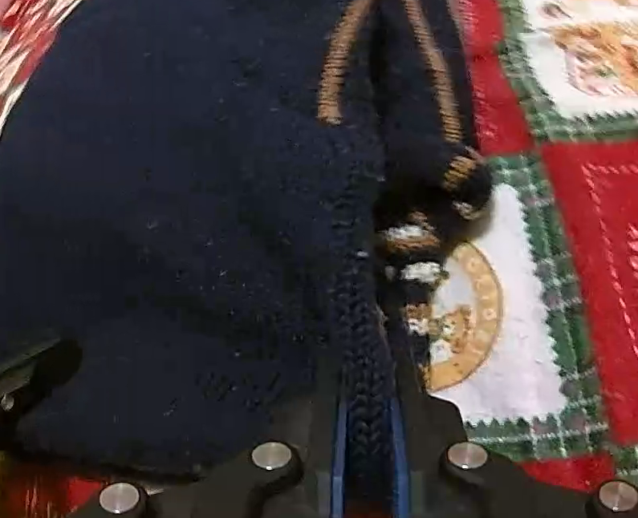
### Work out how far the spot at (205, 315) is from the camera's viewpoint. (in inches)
6.2

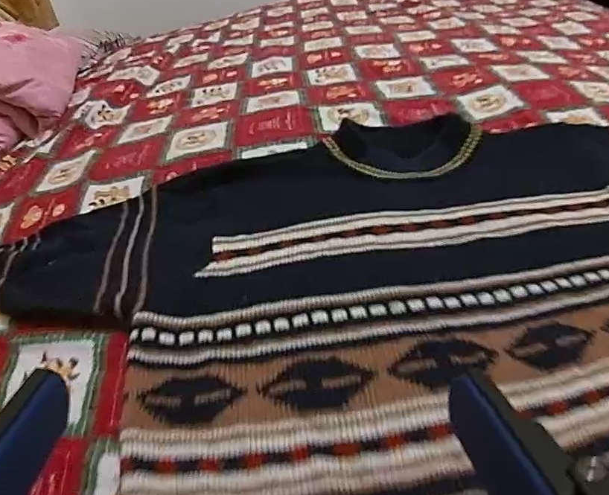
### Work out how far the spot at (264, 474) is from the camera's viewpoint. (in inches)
7.6

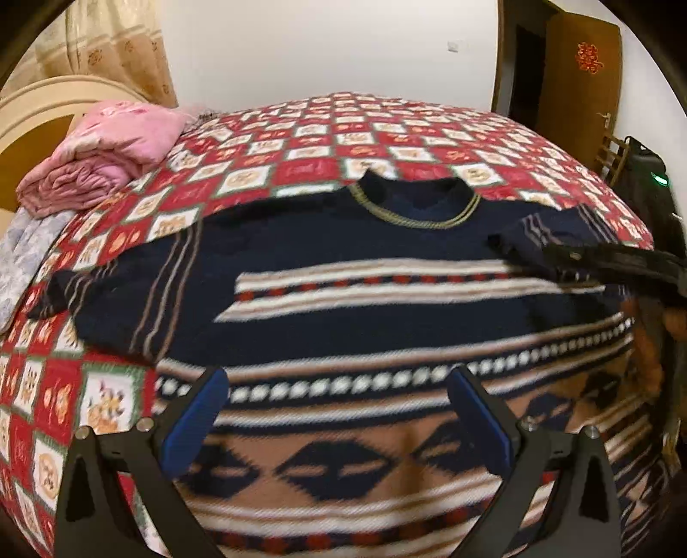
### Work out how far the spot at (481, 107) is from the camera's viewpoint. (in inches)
50.6

